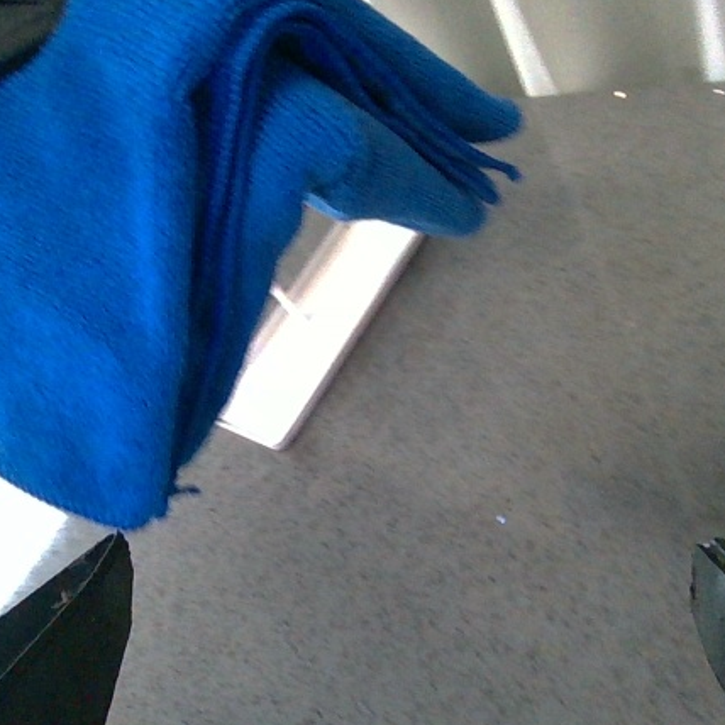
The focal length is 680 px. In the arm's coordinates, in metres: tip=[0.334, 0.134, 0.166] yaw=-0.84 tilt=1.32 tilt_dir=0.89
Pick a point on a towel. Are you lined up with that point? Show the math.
Towel: at (126, 246)
Spot straight below the gripper: below the image
Offset right in the image: about -0.050 m
Offset up in the image: about 0.079 m
Image right, in the arm's axes = (cos(yaw), sin(yaw)) = (cos(-0.84), sin(-0.84)) = (0.667, -0.745)
Image up, in the arm's axes = (-sin(yaw), cos(yaw)) = (0.745, 0.667)
Move = offset right * image right + offset up * image up = -0.050 * (0.667, -0.745) + 0.079 * (0.745, 0.667) = (0.026, 0.090) m
Goal = tip + move = (0.334, 0.134) + (0.026, 0.090) = (0.360, 0.224) m
Length of the move = sqrt(0.026^2 + 0.090^2) = 0.094 m
Lined up (within 0.02 m)? 0.094 >= 0.02, so no
